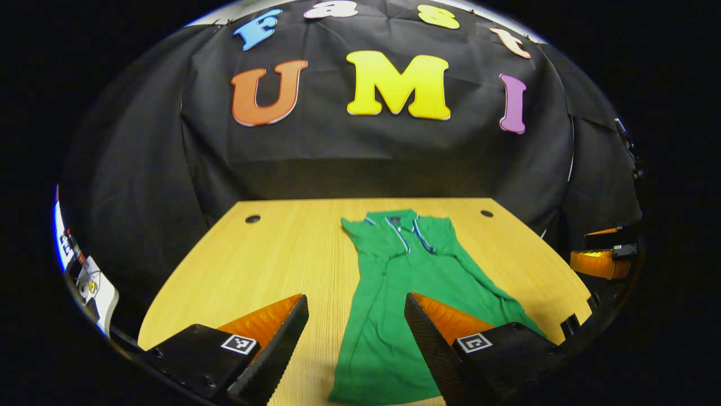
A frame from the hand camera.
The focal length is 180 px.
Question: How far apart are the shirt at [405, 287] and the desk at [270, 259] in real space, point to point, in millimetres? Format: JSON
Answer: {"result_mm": 297}

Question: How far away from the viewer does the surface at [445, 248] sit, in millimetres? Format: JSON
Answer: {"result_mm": 380}

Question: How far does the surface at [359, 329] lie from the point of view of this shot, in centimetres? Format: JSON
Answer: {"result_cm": 21.7}

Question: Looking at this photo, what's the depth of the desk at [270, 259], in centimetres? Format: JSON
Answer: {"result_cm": 36.1}

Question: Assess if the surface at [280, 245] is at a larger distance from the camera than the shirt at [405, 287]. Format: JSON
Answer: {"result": true}

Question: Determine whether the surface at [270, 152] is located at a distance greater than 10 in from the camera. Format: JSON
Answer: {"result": true}

